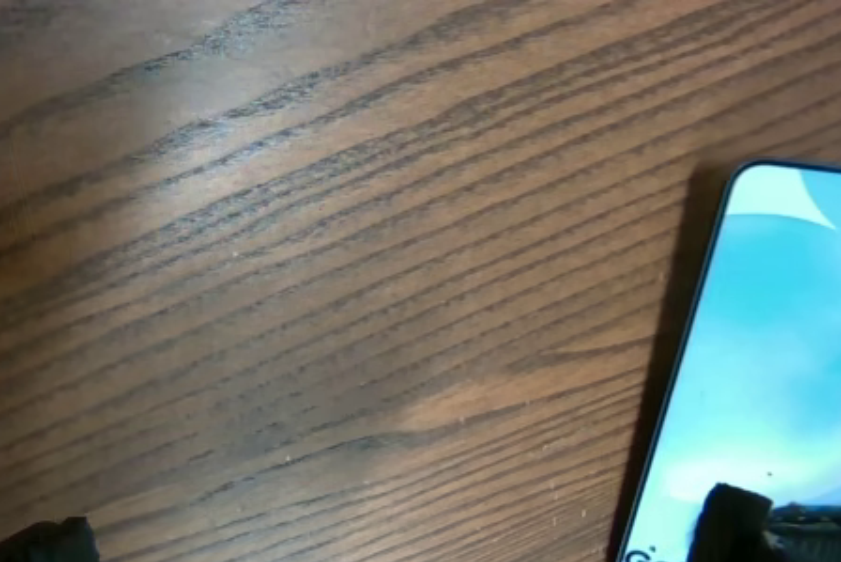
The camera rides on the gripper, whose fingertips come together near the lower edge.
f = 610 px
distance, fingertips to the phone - 6.8 in.
